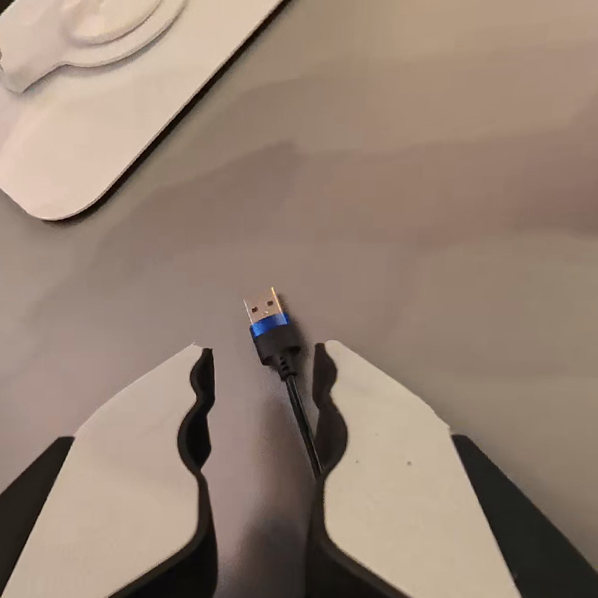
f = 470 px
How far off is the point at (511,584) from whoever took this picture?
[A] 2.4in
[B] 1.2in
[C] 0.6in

A

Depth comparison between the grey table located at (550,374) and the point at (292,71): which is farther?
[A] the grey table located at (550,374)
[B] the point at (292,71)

B

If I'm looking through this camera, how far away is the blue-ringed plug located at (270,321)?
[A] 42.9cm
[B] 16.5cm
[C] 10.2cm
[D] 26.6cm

B

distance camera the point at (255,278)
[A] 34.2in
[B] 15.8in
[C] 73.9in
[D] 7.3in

D

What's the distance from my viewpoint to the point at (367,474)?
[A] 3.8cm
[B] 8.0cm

B

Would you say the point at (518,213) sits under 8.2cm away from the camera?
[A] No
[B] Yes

A

